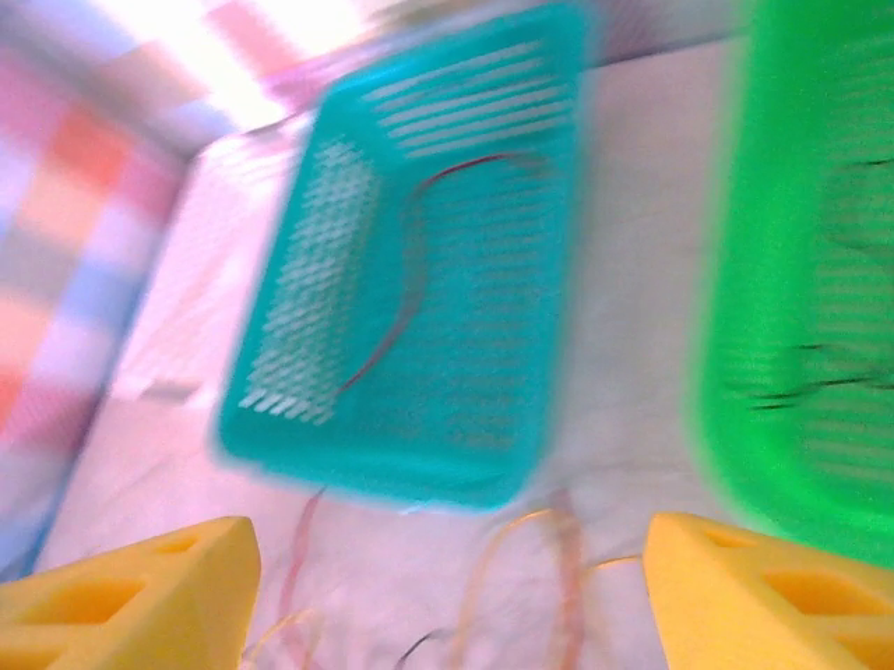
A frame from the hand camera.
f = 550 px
What's the horizontal offset of the green basket near (796, 408) from the tool tip in this view? -> Approximately 19.9 cm to the right.
Moving forward 30 cm along where it's aimed, does the hand stay short of the green basket near (796, 408)? (yes/no) -> no
What is the depth gap between the gripper fingertips and the teal basket near (442, 422), along the approach direction only? -> Roughly 28.8 cm ahead of the tips.
